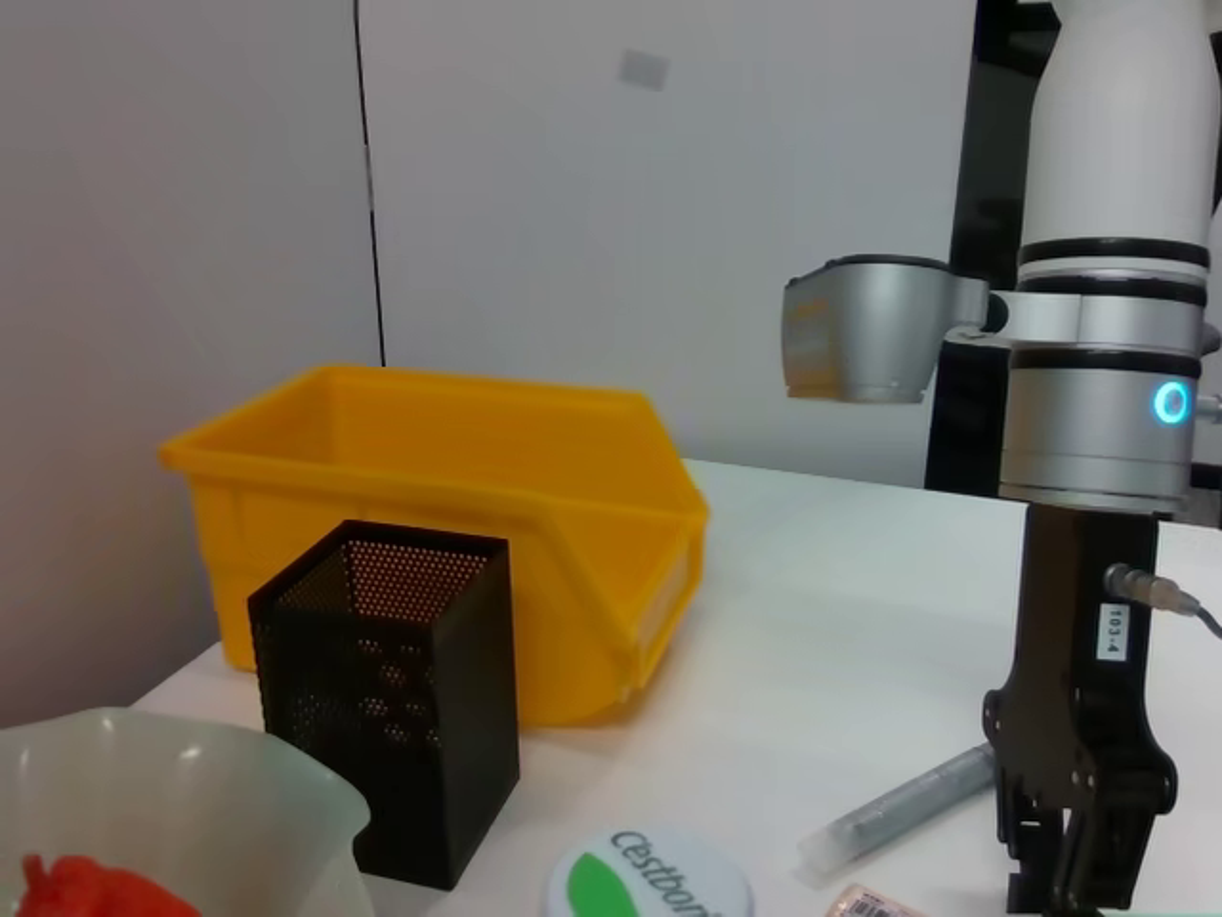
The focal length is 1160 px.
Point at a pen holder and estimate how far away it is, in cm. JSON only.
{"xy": [384, 631], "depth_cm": 38.6}
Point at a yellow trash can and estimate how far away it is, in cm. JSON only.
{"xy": [566, 472], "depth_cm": 59.5}
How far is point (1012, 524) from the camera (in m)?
0.713
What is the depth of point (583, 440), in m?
0.585
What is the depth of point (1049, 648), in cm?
35.0
